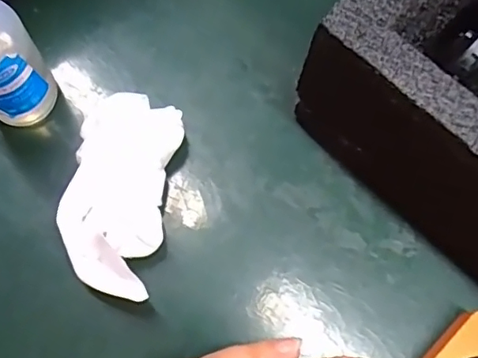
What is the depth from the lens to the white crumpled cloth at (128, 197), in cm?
25.6
